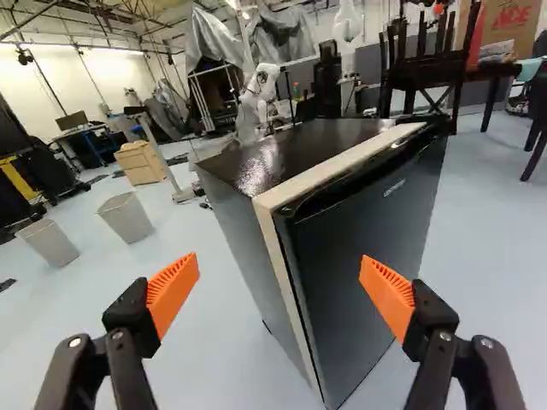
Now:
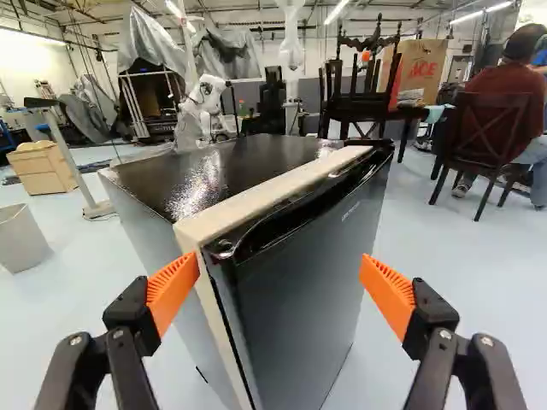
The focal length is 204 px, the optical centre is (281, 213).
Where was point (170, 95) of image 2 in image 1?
[231, 89]
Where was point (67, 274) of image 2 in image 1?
[166, 245]
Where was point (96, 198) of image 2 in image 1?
[180, 186]
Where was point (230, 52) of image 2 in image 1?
[283, 34]
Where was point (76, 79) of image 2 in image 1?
[155, 84]
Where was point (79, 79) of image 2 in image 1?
[157, 83]
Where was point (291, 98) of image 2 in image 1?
[347, 73]
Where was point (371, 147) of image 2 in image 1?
[424, 123]
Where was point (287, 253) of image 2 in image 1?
[332, 219]
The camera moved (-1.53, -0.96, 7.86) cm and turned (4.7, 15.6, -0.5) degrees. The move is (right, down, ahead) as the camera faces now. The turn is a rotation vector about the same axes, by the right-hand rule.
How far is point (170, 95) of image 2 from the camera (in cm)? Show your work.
Match in image 1: (231, 89)
Lens distortion: small
With the camera's turn undone = (231, 89) rotated by (-4.7, -15.6, 0.5) degrees = (172, 98)
Shift in y = 98 − 95 = 3 px, too small to triangulate
Depth ≈ 422.3 cm
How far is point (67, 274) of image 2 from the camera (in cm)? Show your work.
Match in image 1: (166, 245)
Lens distortion: small
With the camera's turn undone = (166, 245) rotated by (-4.7, -15.6, 0.5) degrees = (73, 271)
Shift in x = 73 − 67 = 6 px, too small to triangulate
Depth ≈ 125.3 cm
